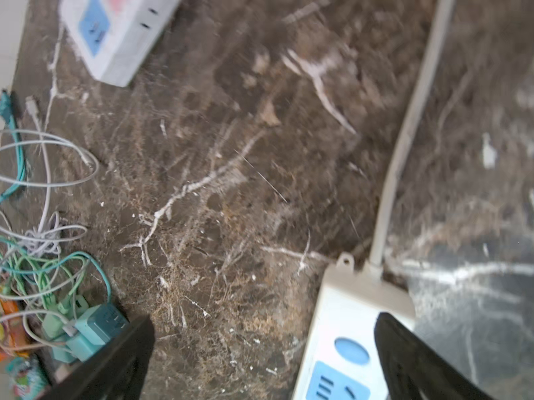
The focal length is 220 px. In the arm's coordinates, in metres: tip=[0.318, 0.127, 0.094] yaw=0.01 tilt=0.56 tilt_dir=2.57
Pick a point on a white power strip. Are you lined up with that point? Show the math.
White power strip: pixel (114, 29)
Where the gripper would land: (314, 252)
Offset right in the picture ≈ -0.160 m
Offset up in the picture ≈ 0.161 m
Picture right, in the arm's axes = (cos(yaw), sin(yaw)) = (cos(0.01), sin(0.01)) = (1.000, 0.010)
Picture up, in the arm's axes = (-sin(yaw), cos(yaw)) = (-0.010, 1.000)
Move = offset right × picture right + offset up × picture up = -0.160 × (1.000, 0.010) + 0.161 × (-0.010, 1.000) = (-0.162, 0.159) m
New position = tip + move = (0.318, 0.127) + (-0.162, 0.159) = (0.156, 0.286) m
Length of the move = √((-0.162)² + 0.159²) = 0.227 m
Lined up (within 0.02 m)? 0.227 ≥ 0.02, so no
